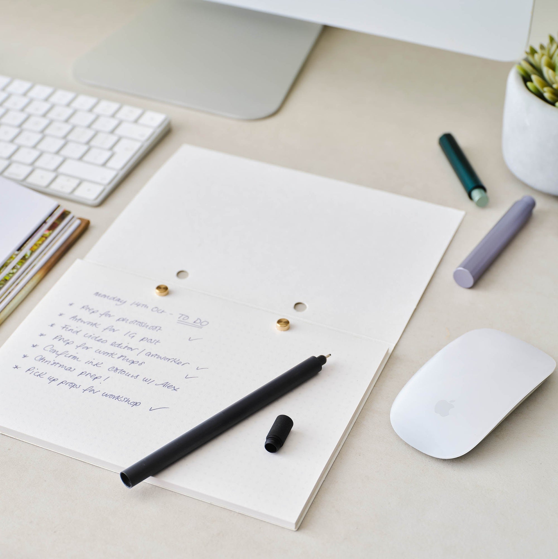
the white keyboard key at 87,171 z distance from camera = 645 mm
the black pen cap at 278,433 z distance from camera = 490 mm
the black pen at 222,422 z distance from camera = 497 mm
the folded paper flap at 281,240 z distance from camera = 603 mm
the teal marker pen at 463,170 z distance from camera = 646 mm
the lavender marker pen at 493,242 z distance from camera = 591 mm
